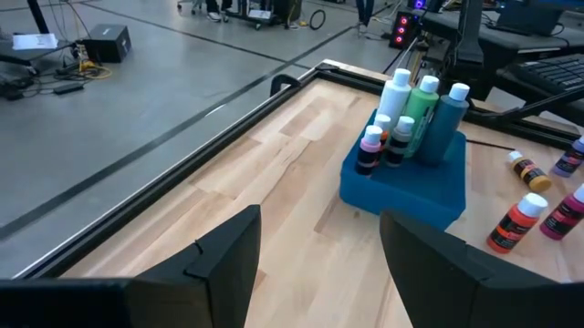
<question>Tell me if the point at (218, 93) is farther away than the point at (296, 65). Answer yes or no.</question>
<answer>no</answer>
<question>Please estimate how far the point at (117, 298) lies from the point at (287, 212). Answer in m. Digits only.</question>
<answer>0.4</answer>
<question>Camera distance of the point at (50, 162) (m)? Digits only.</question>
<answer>1.7</answer>
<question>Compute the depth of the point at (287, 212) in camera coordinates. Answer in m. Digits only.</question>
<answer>0.5</answer>
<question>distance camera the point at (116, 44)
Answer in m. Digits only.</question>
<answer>2.8</answer>
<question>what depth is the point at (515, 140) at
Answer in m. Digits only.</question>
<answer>0.7</answer>
